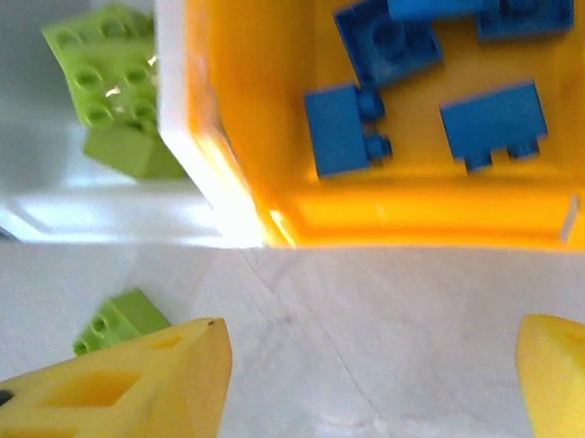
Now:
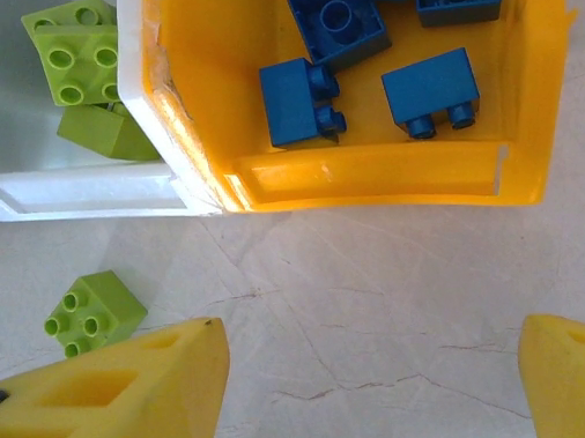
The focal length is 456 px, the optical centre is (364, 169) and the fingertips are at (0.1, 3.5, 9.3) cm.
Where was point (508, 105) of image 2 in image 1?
[576, 141]
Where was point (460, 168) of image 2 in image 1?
[527, 214]
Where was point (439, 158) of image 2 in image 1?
[503, 203]
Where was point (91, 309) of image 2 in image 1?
[120, 333]
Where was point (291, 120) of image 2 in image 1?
[340, 151]
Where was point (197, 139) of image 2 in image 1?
[242, 177]
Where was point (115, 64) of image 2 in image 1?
[148, 89]
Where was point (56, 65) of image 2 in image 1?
[82, 85]
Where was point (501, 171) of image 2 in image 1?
[572, 219]
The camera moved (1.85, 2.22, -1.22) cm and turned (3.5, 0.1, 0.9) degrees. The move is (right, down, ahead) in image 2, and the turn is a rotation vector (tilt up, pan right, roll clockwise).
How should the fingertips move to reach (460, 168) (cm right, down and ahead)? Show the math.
In image 1: (527, 214)
Lens distortion: small
Without the rotation = (527, 214) rotated by (-3.5, -0.1, -0.9) degrees = (528, 240)
Parallax in y = 240 − 168 = 72 px
Pixels from centre = 240 − 169 = 71 px
Depth = (focal length × move down − pixels from centre × move ahead) ÷ parallax = (456 × 2.22 − 71 × (-1.22)) ÷ 72 = (1012.32 − (-86.62)) ÷ 72 = 1098.94 ÷ 72 = 15.3 cm
Right of the camera = (x − centre x) × depth ÷ focal length = (460 − 364) × 15.3 ÷ 456 = 3.2 cm
Down from the camera = (y − centre y) × depth ÷ focal length = (168 − 169) × 15.3 ÷ 456 = 0.0 cm
From the fingertips = (right, down, depth) − fingertips = (3.2, 0.0, 15.3) − (0.1, 3.5, 9.3) = (3.1, -3.5, 6.0) cm
Between the fingers? no
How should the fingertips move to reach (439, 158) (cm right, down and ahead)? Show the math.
In image 1: (503, 203)
Lens distortion: small
Without the rotation = (503, 203) rotated by (-3.5, -0.1, -0.9) degrees = (504, 229)
Parallax in y = 229 − 158 = 71 px
Pixels from centre = 229 − 169 = 60 px
Depth = (focal length × move down − pixels from centre × move ahead) ÷ parallax = (456 × 2.22 − 60 × (-1.22)) ÷ 71 = (1012.32 − (-73.2)) ÷ 71 = 1085.52 ÷ 71 = 15.3 cm
Right of the camera = (x − centre x) × depth ÷ focal length = (439 − 364) × 15.3 ÷ 456 = 2.5 cm
Down from the camera = (y − centre y) × depth ÷ focal length = (158 − 169) × 15.3 ÷ 456 = -0.4 cm
From the fingertips = (right, down, depth) − fingertips = (2.5, -0.4, 15.3) − (0.1, 3.5, 9.3) = (2.4, -3.9, 6.0) cm
Between the fingers? no
